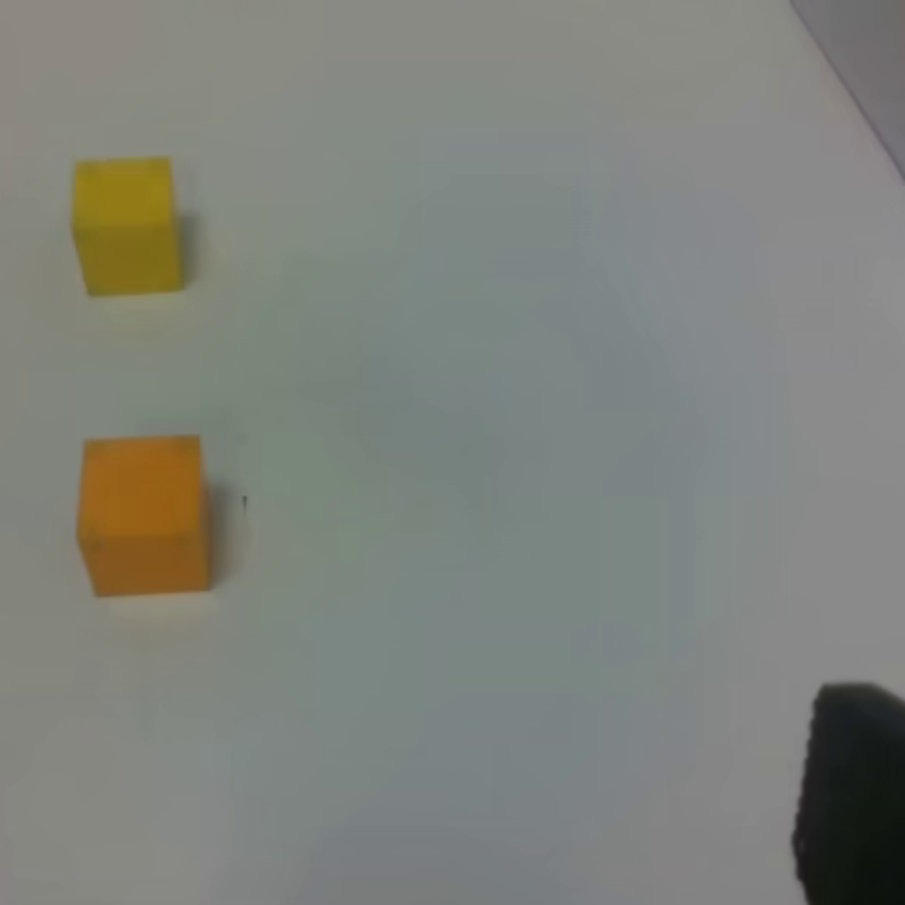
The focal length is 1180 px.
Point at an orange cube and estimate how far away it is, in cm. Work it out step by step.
Position in the image: (144, 489)
Endpoints: (138, 439), (145, 592)
Size in pixels = √((145 - 138)² + (592 - 439)²) = 153 px
True size ≈ 5.3 cm
Distance = focal length · true size / size in pixels = 1180 · 5.3 / 153 = 40.9 cm
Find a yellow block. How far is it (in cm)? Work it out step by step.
Position in the image: (126, 247)
Endpoints: (118, 159), (131, 293)
Size in pixels = √((131 - 118)² + (293 - 159)²) = 135 px
True size ≈ 5.4 cm
Distance = focal length · true size / size in pixels = 1180 · 5.4 / 135 = 47.2 cm
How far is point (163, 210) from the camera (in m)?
0.478
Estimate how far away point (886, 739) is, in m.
0.103
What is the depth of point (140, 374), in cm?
48.0
